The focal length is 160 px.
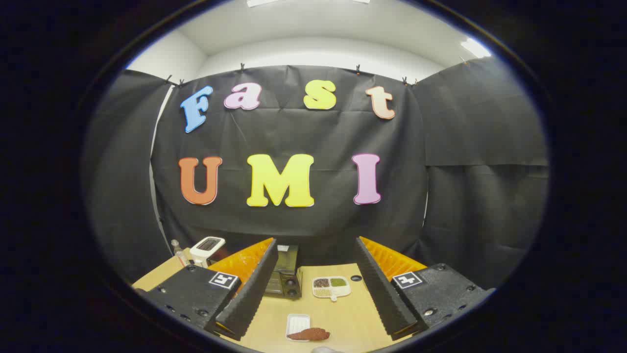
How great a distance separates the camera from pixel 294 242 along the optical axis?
30.32 inches

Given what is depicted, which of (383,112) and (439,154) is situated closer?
(439,154)

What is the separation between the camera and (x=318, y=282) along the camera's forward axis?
0.55 m

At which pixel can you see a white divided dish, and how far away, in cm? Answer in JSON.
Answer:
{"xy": [331, 287], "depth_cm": 51.0}

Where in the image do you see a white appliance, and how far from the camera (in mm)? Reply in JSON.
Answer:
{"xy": [207, 247], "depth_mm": 536}

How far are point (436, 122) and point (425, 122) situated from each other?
0.338ft

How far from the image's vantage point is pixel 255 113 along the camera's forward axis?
786 mm

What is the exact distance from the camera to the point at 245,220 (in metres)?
0.75

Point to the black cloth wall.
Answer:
(470, 196)

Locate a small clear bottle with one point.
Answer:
(178, 254)

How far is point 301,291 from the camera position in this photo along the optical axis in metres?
0.49

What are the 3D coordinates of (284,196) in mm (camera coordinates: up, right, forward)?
(-105, -171, 799)

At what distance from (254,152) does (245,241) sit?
1.851 ft

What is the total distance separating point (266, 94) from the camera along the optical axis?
0.79 m

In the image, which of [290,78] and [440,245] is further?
[290,78]

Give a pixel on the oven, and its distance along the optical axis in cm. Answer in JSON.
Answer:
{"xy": [285, 274], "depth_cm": 40.6}

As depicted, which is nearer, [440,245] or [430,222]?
[440,245]

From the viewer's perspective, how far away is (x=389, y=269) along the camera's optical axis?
3.21 inches

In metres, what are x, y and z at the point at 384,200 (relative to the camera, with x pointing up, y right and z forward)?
(-0.138, 0.378, 0.833)

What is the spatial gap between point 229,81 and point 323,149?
2.914 ft

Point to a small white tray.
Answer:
(297,323)

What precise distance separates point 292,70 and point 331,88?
32.8cm

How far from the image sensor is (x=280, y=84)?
2.633ft
